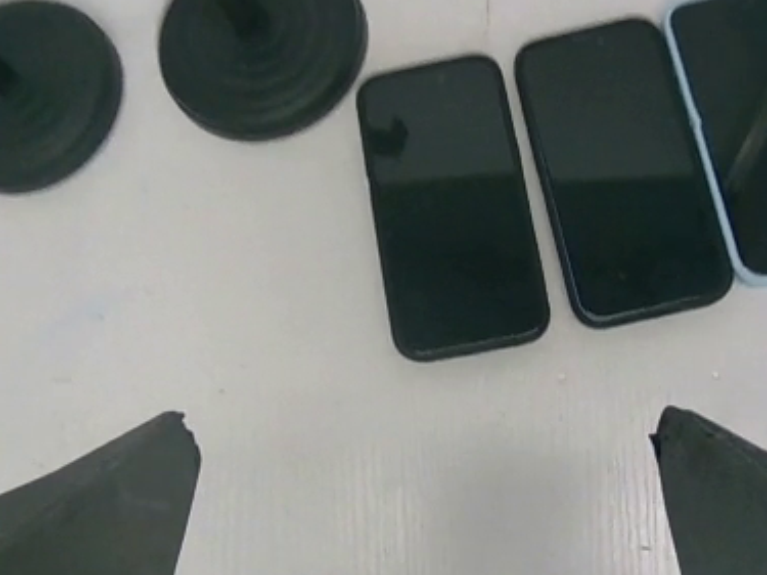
For the fingers to line up with the stand at column 264, row 31, the hand should shift nine centimetres to the left.
The approach-axis offset between the TCP and the phone at column 453, row 215 is twenty-one centimetres.
Along where the gripper points, the separation between its tips and the pale blue case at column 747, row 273 is seventeen centimetres.
